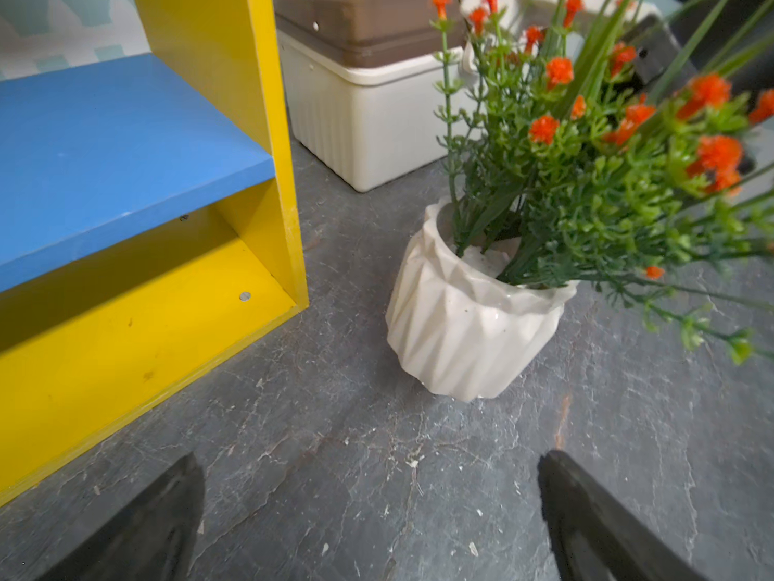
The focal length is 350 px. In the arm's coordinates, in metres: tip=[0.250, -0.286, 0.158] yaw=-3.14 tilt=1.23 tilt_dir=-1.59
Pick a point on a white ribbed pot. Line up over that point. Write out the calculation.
White ribbed pot: pixel (470, 325)
Spot straight below the gripper: (357, 559)
Offset right in the picture ~ 0.051 m
Offset up in the picture ~ 0.073 m
Picture right, in the arm's axes = (cos(yaw), sin(yaw)) = (cos(-3.14), sin(-3.14)) = (-1.000, -0.002)
Picture up, in the arm's axes = (-sin(yaw), cos(yaw)) = (0.002, -1.000)
Move = offset right * picture right + offset up * picture up = 0.051 * (-1.000, -0.002) + 0.073 * (0.002, -1.000) = (-0.051, -0.073) m
Target = tip + move = (0.250, -0.286) + (-0.051, -0.073) = (0.199, -0.359) m
Distance to move = sqrt((-0.051)**2 + (-0.073)**2) = 0.089 m
Lined up to begin with (within 0.02 m)? 0.089 >= 0.02, so no
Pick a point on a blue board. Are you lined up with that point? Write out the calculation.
Blue board: pixel (54, 163)
Spot straight below the gripper: (357, 559)
Offset right in the picture ~ -0.170 m
Offset up in the picture ~ 0.141 m
Picture right, in the arm's axes = (cos(yaw), sin(yaw)) = (cos(-3.14), sin(-3.14)) = (-1.000, -0.002)
Picture up, in the arm's axes = (-sin(yaw), cos(yaw)) = (0.002, -1.000)
Move = offset right * picture right + offset up * picture up = -0.170 * (-1.000, -0.002) + 0.141 * (0.002, -1.000) = (0.170, -0.141) m
Target = tip + move = (0.250, -0.286) + (0.170, -0.141) = (0.420, -0.427) m
Distance to move = sqrt(0.170**2 + (-0.141)**2) = 0.221 m
Lined up (within 0.02 m)? 0.221 >= 0.02, so no
